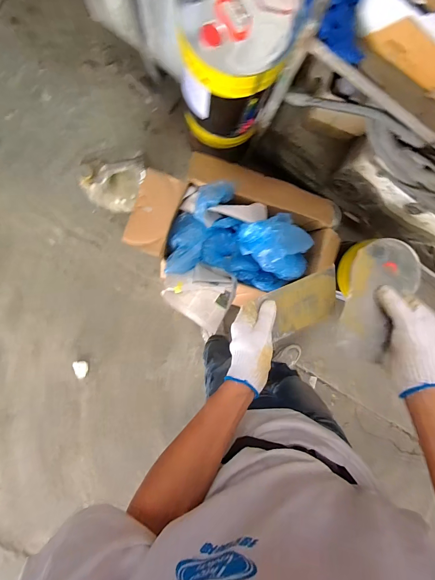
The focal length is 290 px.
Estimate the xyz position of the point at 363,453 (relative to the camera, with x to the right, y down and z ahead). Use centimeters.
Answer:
(73.1, 82.2, 146.9)

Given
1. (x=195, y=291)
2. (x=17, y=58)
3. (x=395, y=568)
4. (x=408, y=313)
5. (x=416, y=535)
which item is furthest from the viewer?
(x=17, y=58)

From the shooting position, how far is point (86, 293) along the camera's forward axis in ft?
4.421

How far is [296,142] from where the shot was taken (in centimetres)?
108.3

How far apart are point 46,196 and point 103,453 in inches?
47.42

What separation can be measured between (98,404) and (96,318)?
0.400 meters

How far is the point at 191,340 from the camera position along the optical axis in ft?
4.534

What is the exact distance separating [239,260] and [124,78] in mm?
921

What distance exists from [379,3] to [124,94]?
1.029 m

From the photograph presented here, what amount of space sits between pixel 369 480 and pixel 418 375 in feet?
0.858

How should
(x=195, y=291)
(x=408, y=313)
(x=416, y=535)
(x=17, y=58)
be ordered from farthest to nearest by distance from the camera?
1. (x=17, y=58)
2. (x=195, y=291)
3. (x=408, y=313)
4. (x=416, y=535)

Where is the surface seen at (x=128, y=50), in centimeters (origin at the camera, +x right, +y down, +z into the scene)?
(-37.2, -100.0, 122.0)

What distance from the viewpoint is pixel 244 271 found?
3.387ft

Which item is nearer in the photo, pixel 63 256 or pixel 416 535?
pixel 416 535

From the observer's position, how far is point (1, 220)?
1.286 metres

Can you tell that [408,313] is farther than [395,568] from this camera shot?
Yes

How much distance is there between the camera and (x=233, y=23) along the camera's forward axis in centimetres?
61.2

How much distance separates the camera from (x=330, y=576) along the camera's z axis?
0.240m

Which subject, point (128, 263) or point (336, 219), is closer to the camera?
point (336, 219)

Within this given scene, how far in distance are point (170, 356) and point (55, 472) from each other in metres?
0.757

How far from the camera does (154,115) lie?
4.142 feet

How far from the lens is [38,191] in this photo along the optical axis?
1286 mm

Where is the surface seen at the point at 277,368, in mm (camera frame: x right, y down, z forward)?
(255, 333, 1237)
